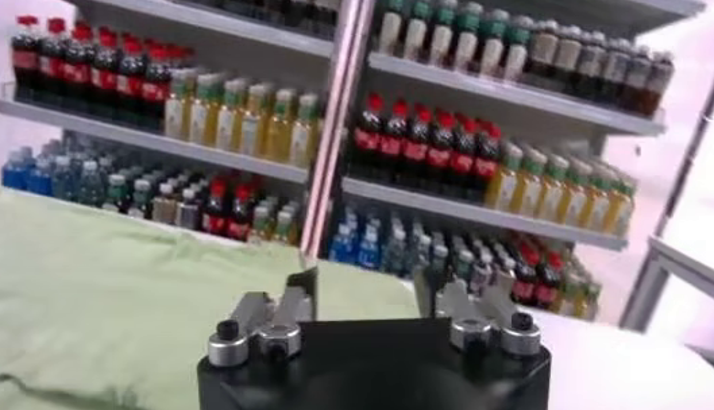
Input: Would the spot at pixel x=27, y=211 be farther from the viewpoint than the spot at pixel x=595, y=205? Return JSON.
Output: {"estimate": false}
Input: Depth-wise, which is further back, the spot at pixel x=566, y=395 or the spot at pixel x=54, y=45? Return JSON.
Output: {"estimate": "spot at pixel x=54, y=45"}
Input: how far between the spot at pixel x=181, y=74 and the spot at pixel x=27, y=211
(Unit: m) Round it. Return JSON.
Output: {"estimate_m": 0.9}
Input: What's the camera's distance to the spot at pixel x=246, y=197? (Unit: m) Round it. Return JSON.
Output: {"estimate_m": 1.4}
Input: is the spot at pixel x=513, y=86 further away than 0.7 meters from cam
Return JSON.
Output: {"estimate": true}
